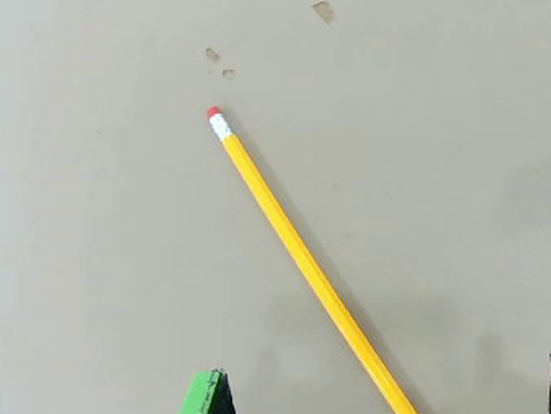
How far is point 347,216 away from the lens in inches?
9.89

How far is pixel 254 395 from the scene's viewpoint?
0.255 m

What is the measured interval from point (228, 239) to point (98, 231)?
7.2 cm

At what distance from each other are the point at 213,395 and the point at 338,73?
169 mm

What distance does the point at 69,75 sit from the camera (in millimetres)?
306

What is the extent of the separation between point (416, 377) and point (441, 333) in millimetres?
21

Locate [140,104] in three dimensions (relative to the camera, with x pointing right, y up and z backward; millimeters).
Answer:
(-69, 51, -289)

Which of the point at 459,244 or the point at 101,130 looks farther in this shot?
the point at 101,130

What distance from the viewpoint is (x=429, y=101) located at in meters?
0.245

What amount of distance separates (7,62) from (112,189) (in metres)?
0.116

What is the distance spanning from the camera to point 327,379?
0.807ft

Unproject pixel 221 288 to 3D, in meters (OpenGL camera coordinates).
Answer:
(-0.025, -0.037, -0.265)

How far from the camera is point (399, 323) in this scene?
0.786 feet

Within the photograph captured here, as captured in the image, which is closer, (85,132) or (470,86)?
(470,86)

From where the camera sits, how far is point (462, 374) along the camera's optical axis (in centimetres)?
22.9

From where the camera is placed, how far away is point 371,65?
25.5 centimetres

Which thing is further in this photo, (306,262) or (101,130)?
(101,130)

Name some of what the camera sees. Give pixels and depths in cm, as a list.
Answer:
- pencil [321,283]: 24.6 cm
